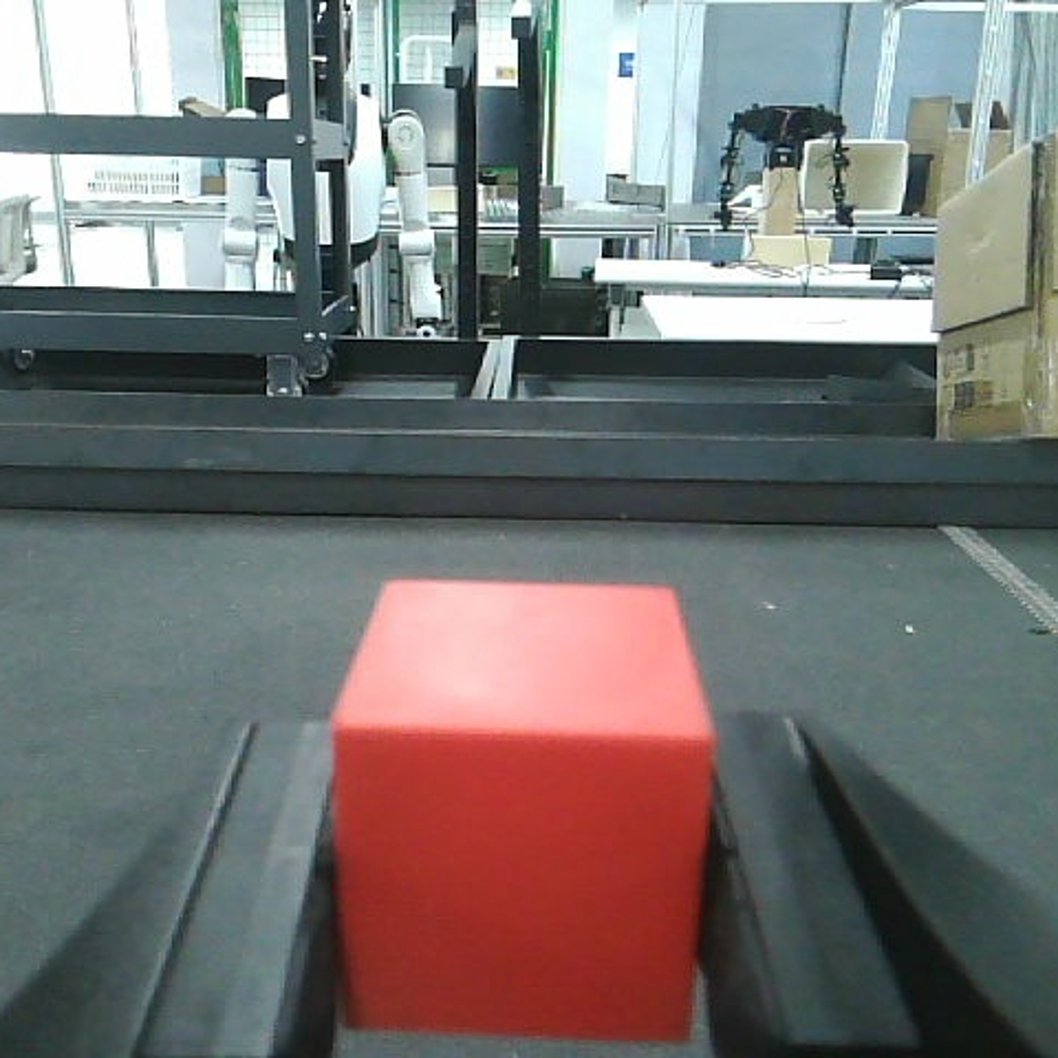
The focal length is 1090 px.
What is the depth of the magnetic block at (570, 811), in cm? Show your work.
Real span ~ 3.1 cm
Opposite edges: (335, 805), (706, 815)
Span in pixels = sqrt((706 - 335)**2 + (815 - 805)**2) = 371 px
Depth = focal length * real span / span in pixels = 1090 * 3.1 / 371 = 9.1 cm
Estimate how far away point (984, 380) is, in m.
1.006
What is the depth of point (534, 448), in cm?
93.6
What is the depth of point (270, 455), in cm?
95.2
